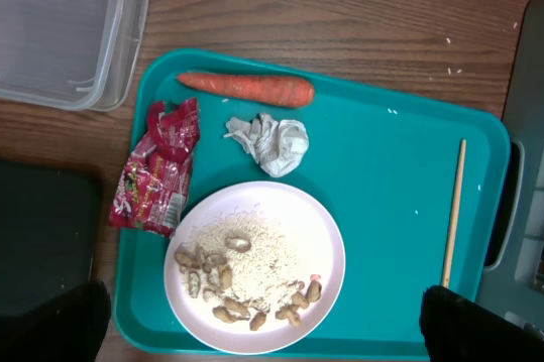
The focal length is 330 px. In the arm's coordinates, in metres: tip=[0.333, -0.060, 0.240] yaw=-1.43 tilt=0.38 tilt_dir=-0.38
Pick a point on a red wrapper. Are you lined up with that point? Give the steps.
Red wrapper: pixel (151, 195)
Spot straight below the gripper: (217, 185)
Gap right in the image ≈ -0.061 m
Gap up in the image ≈ -0.005 m
Image right, in the arm's axes = (cos(yaw), sin(yaw)) = (cos(-1.43), sin(-1.43)) = (0.140, -0.990)
Image up, in the arm's axes = (-sin(yaw), cos(yaw)) = (0.990, 0.140)
Move = gap right × image right + gap up × image up = -0.061 × (0.140, -0.990) + (-0.005) × (0.990, 0.140) = (-0.013, 0.060) m
Goal = tip + move = (0.333, -0.060) + (-0.013, 0.060) = (0.320, 0.000) m
Distance to move = √((-0.013)² + 0.060²) = 0.061 m
Lined up (within 0.02 m)? 0.061 ≥ 0.02, so no
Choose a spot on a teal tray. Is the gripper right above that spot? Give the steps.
Teal tray: pixel (376, 170)
Spot straight below the gripper: (217, 185)
Gap right in the image ≈ 0.175 m
Gap up in the image ≈ 0.012 m
Image right, in the arm's axes = (cos(yaw), sin(yaw)) = (cos(-1.43), sin(-1.43)) = (0.140, -0.990)
Image up, in the arm's axes = (-sin(yaw), cos(yaw)) = (0.990, 0.140)
Move = gap right × image right + gap up × image up = 0.175 × (0.140, -0.990) + 0.012 × (0.990, 0.140) = (0.036, -0.172) m
Goal = tip + move = (0.333, -0.060) + (0.036, -0.172) = (0.369, -0.232) m
Distance to move = √(0.036² + (-0.172)²) = 0.176 m
Lined up (within 0.02 m)? 0.176 ≥ 0.02, so no
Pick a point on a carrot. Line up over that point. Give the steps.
Carrot: pixel (287, 91)
Spot straight below the gripper: (217, 185)
Gap right in the image ≈ 0.063 m
Gap up in the image ≈ 0.091 m
Image right, in the arm's axes = (cos(yaw), sin(yaw)) = (cos(-1.43), sin(-1.43)) = (0.140, -0.990)
Image up, in the arm's axes = (-sin(yaw), cos(yaw)) = (0.990, 0.140)
Move = gap right × image right + gap up × image up = 0.063 × (0.140, -0.990) + 0.091 × (0.990, 0.140) = (0.099, -0.050) m
Goal = tip + move = (0.333, -0.060) + (0.099, -0.050) = (0.432, -0.110) m
Distance to move = √(0.099² + (-0.050)²) = 0.111 m
Lined up already (within 0.02 m)? 0.111 ≥ 0.02, so no
